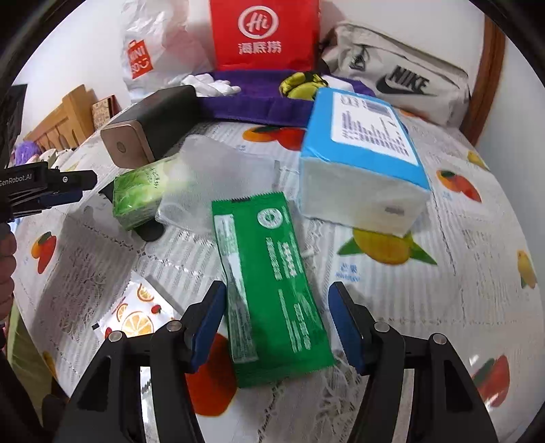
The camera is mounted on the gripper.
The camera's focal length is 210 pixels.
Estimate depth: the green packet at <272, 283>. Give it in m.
0.120 meters
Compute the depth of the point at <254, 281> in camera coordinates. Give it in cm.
12.0 centimeters
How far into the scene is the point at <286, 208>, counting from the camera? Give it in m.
0.151 meters
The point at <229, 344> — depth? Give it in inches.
3.9 inches
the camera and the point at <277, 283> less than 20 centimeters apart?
Yes
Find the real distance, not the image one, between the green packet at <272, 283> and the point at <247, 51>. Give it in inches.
18.9 inches
